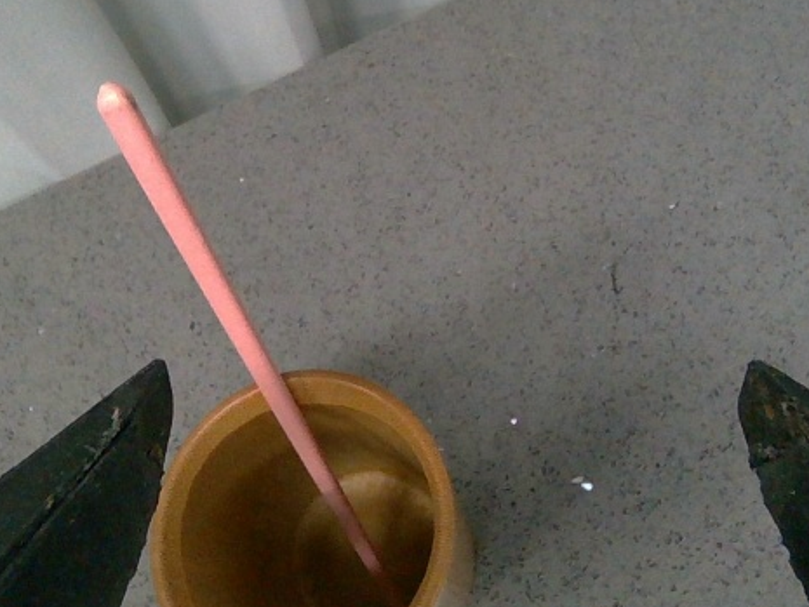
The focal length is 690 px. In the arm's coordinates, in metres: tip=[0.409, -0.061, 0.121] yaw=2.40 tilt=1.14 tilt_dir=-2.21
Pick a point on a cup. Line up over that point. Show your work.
Cup: at (230, 573)
Where the gripper would land: (508, 584)
Gap right in the picture: about -0.082 m
Gap up in the picture: about -0.007 m
Picture right, in the arm's axes = (cos(yaw), sin(yaw)) = (cos(2.40), sin(2.40)) = (-0.737, 0.675)
Picture up, in the arm's axes = (-sin(yaw), cos(yaw)) = (-0.675, -0.737)
Move = gap right * picture right + gap up * picture up = -0.082 * (-0.737, 0.675) + (-0.007) * (-0.675, -0.737) = (0.065, -0.050) m
Target = tip + move = (0.409, -0.061) + (0.065, -0.050) = (0.474, -0.111) m
Length of the move = sqrt(0.065^2 + (-0.050)^2) = 0.082 m
Lined up before the move (within 0.02 m)? 0.082 >= 0.02, so no
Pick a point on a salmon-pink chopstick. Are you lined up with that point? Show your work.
Salmon-pink chopstick: at (117, 106)
Where the gripper would land: (508, 584)
Gap right in the picture: about -0.070 m
Gap up in the picture: about 0.069 m
Picture right, in the arm's axes = (cos(yaw), sin(yaw)) = (cos(2.40), sin(2.40)) = (-0.737, 0.675)
Picture up, in the arm's axes = (-sin(yaw), cos(yaw)) = (-0.675, -0.737)
Move = gap right * picture right + gap up * picture up = -0.070 * (-0.737, 0.675) + 0.069 * (-0.675, -0.737) = (0.005, -0.098) m
Target = tip + move = (0.409, -0.061) + (0.005, -0.098) = (0.414, -0.159) m
Length of the move = sqrt(0.005^2 + (-0.098)^2) = 0.098 m
Lined up (within 0.02 m)? 0.098 >= 0.02, so no
